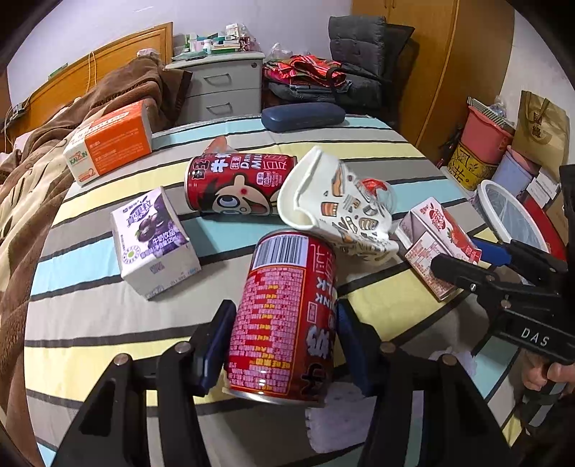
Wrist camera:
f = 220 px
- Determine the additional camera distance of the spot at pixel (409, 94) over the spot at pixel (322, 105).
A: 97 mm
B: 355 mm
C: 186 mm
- B
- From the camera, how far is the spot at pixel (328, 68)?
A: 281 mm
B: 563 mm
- B
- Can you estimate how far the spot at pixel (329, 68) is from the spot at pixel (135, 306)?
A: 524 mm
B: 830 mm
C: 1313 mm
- B
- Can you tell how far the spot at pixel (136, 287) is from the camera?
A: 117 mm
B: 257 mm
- A
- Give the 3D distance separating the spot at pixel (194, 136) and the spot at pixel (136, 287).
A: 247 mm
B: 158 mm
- A
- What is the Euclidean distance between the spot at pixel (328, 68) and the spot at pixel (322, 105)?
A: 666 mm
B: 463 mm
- B
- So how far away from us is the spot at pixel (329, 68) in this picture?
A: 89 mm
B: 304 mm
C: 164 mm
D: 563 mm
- D
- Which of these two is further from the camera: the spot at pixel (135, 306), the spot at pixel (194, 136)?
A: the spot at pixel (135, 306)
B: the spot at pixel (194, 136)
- B
